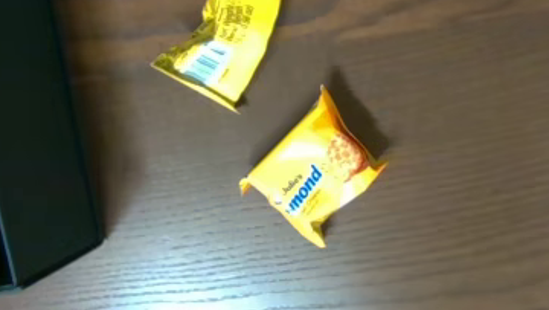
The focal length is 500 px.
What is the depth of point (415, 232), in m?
0.305
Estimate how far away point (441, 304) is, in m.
0.311
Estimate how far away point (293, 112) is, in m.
0.298
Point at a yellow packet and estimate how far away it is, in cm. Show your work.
Pixel: (317, 170)
Endpoints: (282, 214), (350, 134)
Apparent span = sqrt((350 - 282)^2 + (214 - 134)^2) = 105 px
Real span ≈ 5.9 cm
Depth = focal length * real span / apparent span = 500 * 5.9 / 105 = 28.1 cm
